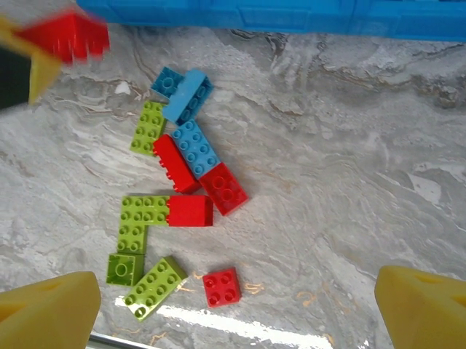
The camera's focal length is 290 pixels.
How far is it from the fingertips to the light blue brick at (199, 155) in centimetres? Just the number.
22.4
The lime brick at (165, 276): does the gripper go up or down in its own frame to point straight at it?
down
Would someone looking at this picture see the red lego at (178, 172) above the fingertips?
yes
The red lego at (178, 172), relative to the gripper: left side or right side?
left
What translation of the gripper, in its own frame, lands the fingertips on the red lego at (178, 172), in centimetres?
left 5.8, down 5.2, forward 19.9
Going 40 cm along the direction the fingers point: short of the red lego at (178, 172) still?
no
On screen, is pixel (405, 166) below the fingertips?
no
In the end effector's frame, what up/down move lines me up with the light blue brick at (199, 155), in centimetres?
down 4.0
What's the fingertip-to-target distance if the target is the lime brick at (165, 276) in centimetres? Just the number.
22.3
